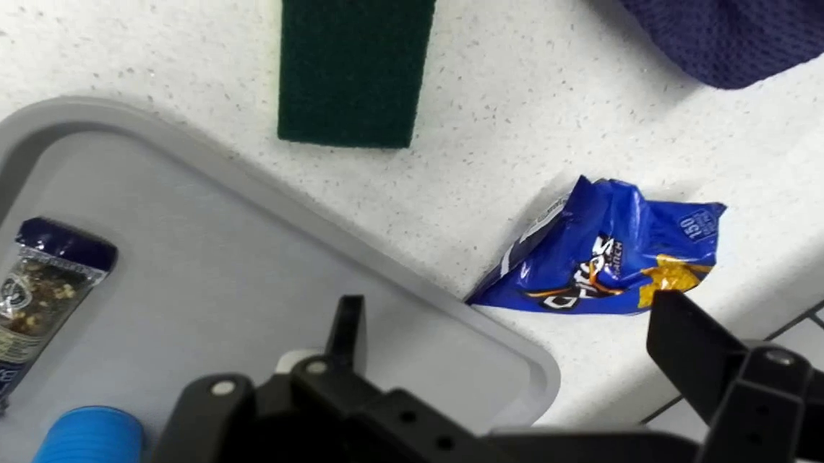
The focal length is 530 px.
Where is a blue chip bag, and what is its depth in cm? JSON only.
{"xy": [593, 252], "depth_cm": 31.9}
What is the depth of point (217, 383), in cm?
10.8
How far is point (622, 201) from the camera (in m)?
0.315
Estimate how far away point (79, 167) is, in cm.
27.1
